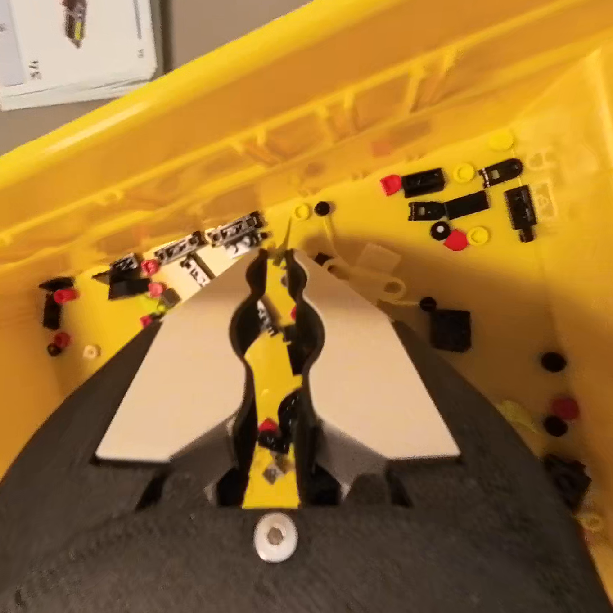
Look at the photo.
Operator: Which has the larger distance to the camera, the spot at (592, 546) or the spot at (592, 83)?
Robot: The spot at (592, 546).
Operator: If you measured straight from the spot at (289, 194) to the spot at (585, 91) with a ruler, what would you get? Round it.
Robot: 10 centimeters.
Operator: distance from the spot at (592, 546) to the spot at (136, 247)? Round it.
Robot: 25 centimeters.
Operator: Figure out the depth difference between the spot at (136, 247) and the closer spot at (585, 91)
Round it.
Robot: 6 centimeters.
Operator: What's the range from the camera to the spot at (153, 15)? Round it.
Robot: 16 centimeters.
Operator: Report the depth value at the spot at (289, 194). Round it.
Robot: 15 centimeters.
